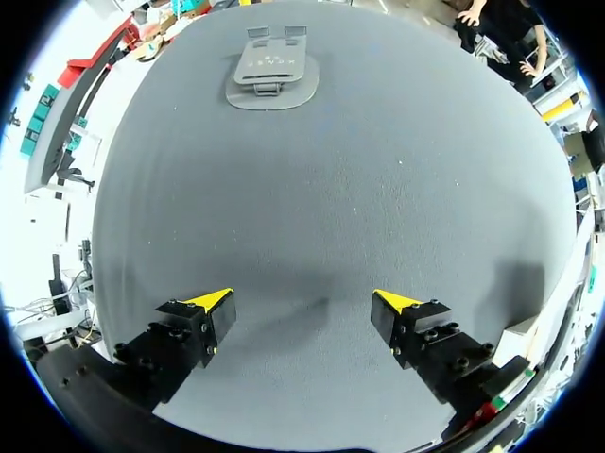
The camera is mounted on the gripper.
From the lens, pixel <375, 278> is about 132 millimetres away.
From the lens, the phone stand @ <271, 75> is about 126 millimetres away.
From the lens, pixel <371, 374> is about 125 millimetres away.
